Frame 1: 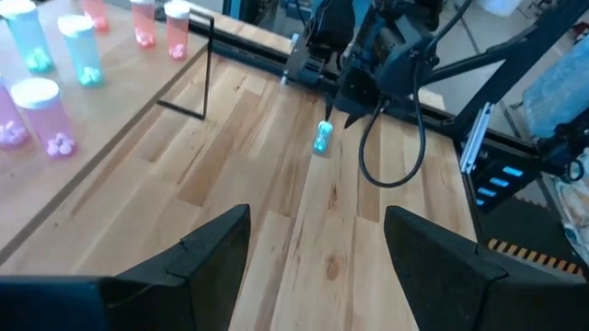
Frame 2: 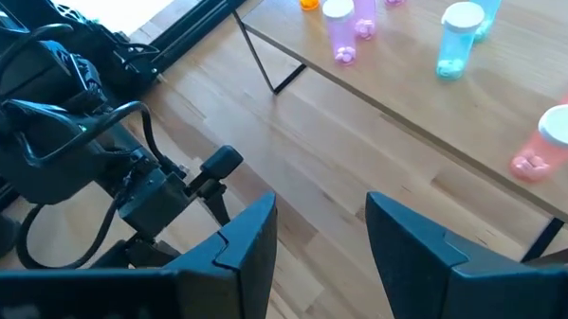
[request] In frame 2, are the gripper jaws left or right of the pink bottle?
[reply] Left
